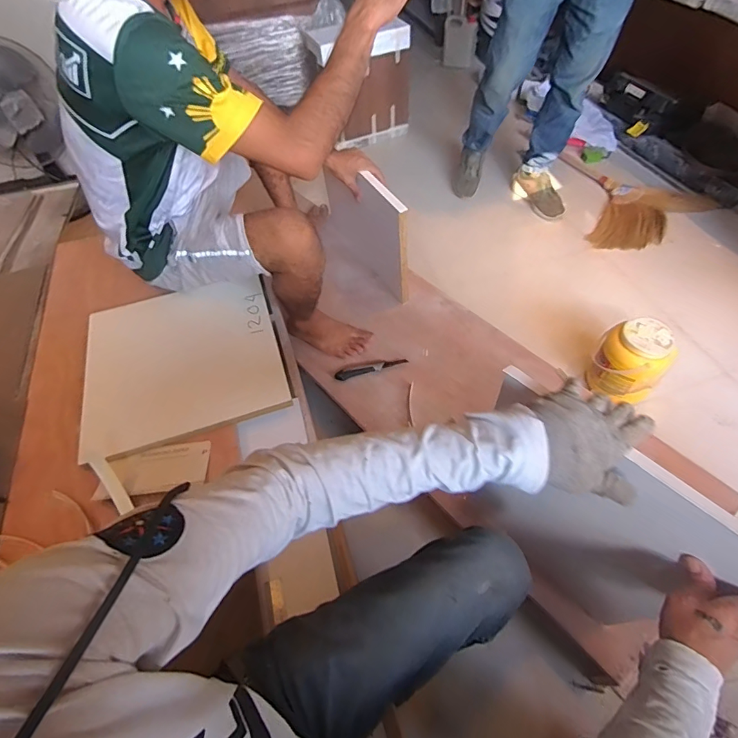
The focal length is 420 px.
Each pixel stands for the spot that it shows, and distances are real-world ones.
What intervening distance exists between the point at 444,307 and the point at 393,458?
3.159 feet

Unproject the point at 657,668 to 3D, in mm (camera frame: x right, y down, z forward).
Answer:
(273, 283, 399)

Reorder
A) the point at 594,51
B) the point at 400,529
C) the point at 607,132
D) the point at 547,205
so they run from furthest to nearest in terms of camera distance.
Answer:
1. the point at 607,132
2. the point at 547,205
3. the point at 594,51
4. the point at 400,529

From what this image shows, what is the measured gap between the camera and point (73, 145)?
2.526 ft

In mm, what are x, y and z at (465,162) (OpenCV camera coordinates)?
(391, -839, 1715)

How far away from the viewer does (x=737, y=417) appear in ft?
3.89

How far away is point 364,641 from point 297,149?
0.71 m

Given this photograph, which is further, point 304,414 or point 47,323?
point 47,323

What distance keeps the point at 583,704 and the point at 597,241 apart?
1414 millimetres

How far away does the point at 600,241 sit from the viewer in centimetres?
155.7

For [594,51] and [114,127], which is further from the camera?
[594,51]

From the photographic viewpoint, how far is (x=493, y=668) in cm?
88.3

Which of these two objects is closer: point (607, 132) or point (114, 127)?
point (114, 127)

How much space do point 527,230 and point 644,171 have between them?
627 millimetres

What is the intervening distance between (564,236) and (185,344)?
139.2 cm

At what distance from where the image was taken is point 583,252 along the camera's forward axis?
153.1cm

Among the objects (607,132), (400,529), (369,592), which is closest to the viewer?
(369,592)

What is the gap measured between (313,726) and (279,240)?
69.4cm

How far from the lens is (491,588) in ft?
1.71

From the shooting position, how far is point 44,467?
769 millimetres

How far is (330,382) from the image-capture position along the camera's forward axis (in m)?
1.12

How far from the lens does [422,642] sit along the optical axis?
0.49m

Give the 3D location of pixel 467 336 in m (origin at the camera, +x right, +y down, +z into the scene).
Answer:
(0.283, -0.094, 1.216)
